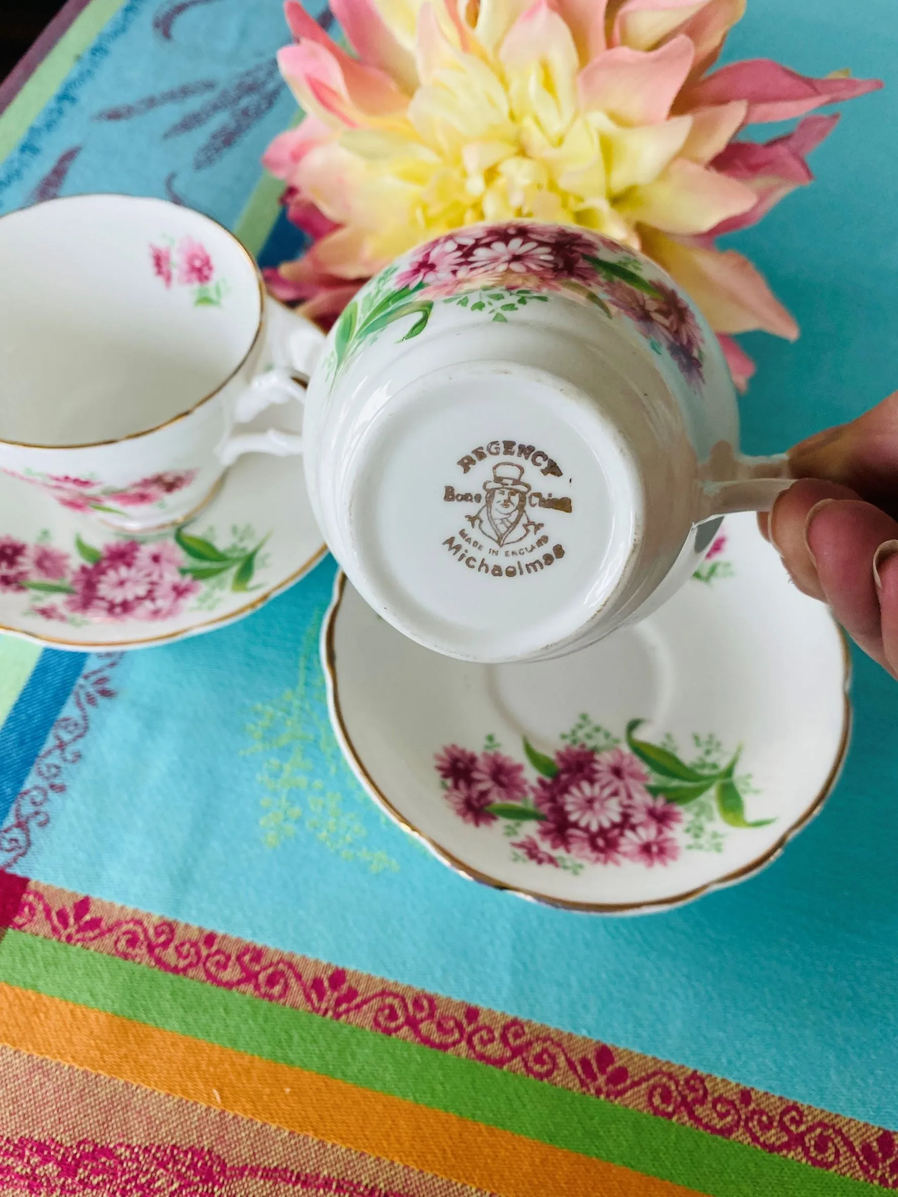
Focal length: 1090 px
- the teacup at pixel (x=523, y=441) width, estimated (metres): 0.082
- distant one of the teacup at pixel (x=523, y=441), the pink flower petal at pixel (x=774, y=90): pink flower petal
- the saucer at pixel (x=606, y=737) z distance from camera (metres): 0.289
